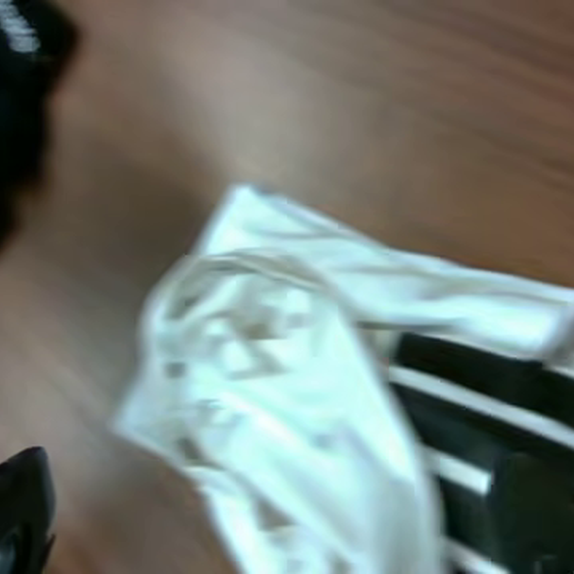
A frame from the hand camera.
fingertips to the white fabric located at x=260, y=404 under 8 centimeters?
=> Nope.
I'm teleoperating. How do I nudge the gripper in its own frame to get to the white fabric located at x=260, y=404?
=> 1.1 centimeters to the left, then 8.1 centimeters down, then 12.7 centimeters forward.
